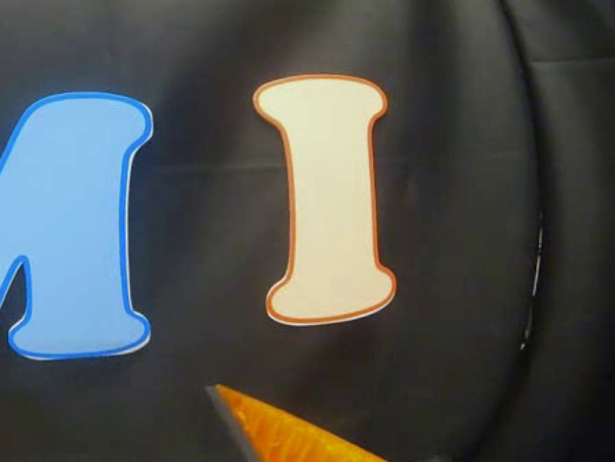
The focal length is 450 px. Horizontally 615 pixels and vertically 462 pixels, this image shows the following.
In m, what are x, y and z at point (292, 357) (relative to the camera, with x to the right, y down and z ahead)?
(-0.007, 0.149, 0.458)

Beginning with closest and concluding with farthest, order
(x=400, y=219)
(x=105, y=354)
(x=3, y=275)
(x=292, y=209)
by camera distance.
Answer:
(x=3, y=275)
(x=105, y=354)
(x=292, y=209)
(x=400, y=219)

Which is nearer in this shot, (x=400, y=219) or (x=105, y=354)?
(x=105, y=354)

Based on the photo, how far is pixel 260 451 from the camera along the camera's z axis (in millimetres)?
113

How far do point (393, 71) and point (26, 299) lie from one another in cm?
47.9

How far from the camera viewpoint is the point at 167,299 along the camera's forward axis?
38.6 cm

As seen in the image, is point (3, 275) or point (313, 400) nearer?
point (3, 275)

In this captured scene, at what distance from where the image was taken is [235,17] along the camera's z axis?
399mm

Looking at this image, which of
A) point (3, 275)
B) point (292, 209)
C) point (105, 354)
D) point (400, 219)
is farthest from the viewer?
point (400, 219)

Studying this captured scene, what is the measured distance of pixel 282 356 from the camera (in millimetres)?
452

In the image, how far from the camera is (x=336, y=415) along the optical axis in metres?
0.50

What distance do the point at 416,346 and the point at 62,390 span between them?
0.42 metres

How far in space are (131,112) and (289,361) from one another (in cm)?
32.4

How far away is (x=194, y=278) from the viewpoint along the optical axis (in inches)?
15.59

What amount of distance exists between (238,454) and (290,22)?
1.464 feet

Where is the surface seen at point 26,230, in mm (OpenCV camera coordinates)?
(-234, 1, 318)

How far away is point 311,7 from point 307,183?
220mm

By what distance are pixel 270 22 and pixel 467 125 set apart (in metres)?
0.29

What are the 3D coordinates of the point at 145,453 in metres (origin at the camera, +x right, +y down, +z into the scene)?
(-0.142, 0.270, 0.395)

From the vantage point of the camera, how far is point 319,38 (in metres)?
0.44

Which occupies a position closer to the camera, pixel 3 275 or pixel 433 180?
pixel 3 275

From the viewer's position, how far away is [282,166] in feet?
1.41

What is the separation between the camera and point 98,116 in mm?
341
